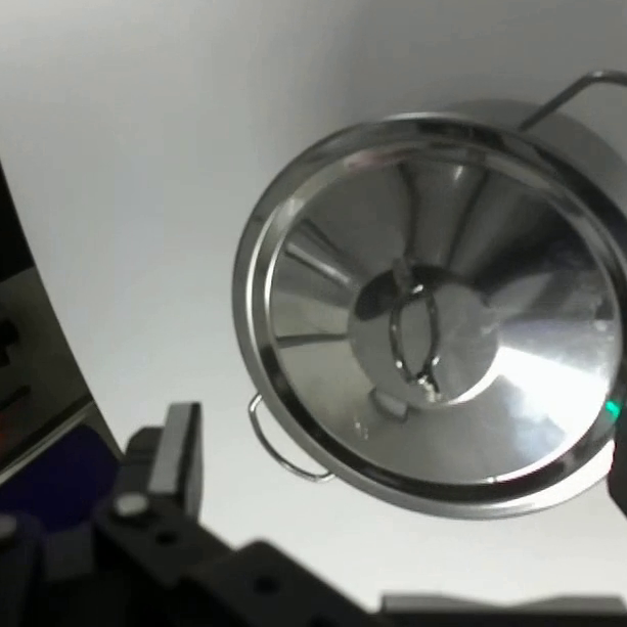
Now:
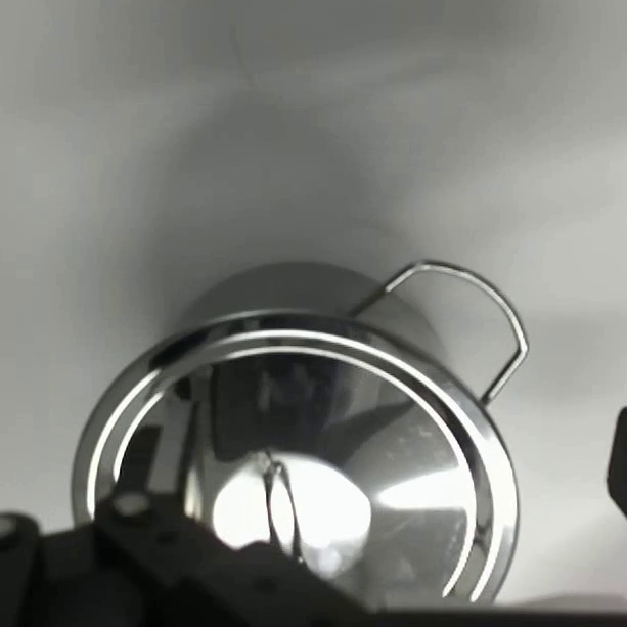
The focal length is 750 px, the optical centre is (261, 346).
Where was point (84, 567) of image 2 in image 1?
on the gripper
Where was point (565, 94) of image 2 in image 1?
out of view
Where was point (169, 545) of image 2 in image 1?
on the gripper
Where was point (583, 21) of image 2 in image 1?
out of view
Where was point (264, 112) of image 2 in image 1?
out of view
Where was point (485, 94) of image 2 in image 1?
out of view
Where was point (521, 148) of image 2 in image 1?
out of view
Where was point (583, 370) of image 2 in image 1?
out of view
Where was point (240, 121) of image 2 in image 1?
out of view
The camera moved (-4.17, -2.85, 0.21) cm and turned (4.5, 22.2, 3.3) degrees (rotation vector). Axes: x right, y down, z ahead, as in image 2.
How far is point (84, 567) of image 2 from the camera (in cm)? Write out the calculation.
Match in image 1: it moves with the camera, so can't triangulate
Depth ≈ 11.0 cm
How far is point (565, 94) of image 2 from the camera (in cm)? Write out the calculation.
Match in image 1: out of view, so can't triangulate
Depth ≈ 19.6 cm
